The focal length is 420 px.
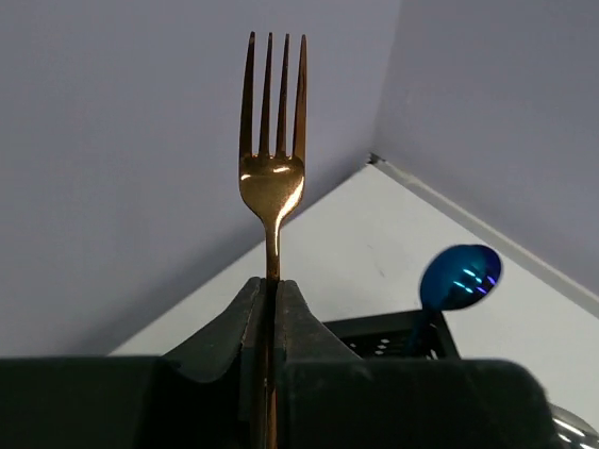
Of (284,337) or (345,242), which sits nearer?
(284,337)

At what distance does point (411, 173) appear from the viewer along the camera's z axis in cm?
61.5

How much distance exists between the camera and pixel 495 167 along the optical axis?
20.23 inches

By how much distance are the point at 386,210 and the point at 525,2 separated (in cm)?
26.4

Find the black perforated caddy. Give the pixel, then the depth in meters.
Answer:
[387, 341], 0.318 meters

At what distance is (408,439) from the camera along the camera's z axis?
0.03 meters

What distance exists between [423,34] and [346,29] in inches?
4.25

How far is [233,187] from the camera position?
0.45 meters

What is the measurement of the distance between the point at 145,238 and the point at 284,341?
340 mm

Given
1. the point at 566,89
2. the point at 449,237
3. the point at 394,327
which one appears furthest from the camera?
the point at 449,237

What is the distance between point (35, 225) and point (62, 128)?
0.257ft

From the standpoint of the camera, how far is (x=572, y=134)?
1.407ft

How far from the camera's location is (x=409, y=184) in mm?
603

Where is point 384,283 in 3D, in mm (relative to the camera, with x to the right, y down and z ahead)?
(99, 69, 485)

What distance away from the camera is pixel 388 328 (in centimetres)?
31.2

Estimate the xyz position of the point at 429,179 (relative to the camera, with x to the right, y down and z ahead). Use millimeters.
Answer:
(184, -64, 599)

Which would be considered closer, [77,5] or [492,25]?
[77,5]

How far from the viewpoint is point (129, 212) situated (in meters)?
0.36
